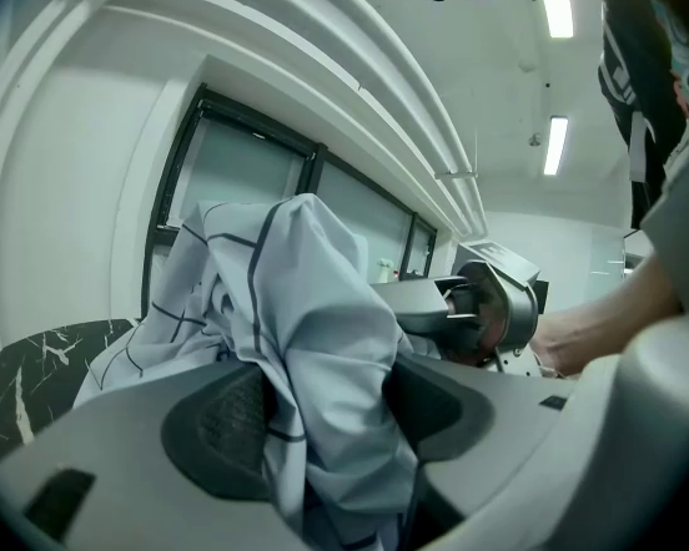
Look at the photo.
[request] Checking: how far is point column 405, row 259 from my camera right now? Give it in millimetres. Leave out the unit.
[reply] 2475
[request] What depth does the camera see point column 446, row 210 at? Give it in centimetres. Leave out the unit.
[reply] 244.8
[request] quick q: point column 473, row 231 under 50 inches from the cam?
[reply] No
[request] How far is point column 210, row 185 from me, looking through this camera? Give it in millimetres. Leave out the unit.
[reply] 857
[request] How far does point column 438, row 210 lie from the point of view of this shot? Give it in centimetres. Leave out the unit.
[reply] 235.8
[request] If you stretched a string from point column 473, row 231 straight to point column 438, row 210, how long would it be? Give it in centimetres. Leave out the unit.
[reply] 154.2
